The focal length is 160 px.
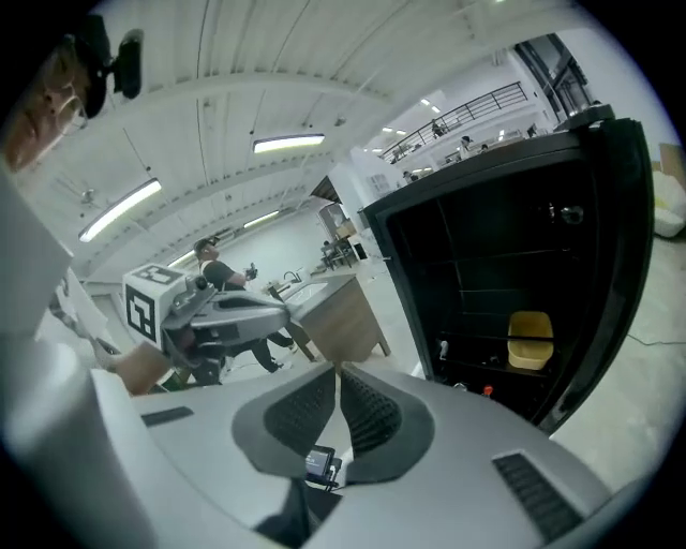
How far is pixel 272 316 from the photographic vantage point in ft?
0.539

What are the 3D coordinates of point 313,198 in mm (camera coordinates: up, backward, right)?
(2960, -5434, -966)

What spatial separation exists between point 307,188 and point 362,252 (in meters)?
2.832

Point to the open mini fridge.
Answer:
(471,226)

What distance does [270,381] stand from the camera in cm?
7.3

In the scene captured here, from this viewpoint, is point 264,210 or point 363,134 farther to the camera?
point 264,210

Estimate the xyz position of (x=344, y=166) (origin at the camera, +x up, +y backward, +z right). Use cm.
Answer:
(272.0, -338.8, 10.3)

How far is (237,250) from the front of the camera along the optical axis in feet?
14.334

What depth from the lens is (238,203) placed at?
332.7 centimetres

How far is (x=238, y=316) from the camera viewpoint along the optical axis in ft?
0.490

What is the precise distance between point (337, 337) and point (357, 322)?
7.03 inches

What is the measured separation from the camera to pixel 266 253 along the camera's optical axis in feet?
15.621

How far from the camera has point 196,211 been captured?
2.521 m

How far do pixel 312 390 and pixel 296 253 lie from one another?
17.835 ft

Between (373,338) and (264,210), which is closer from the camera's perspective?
(373,338)

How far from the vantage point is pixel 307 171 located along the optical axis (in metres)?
3.658

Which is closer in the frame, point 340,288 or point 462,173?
point 462,173

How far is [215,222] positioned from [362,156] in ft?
13.794
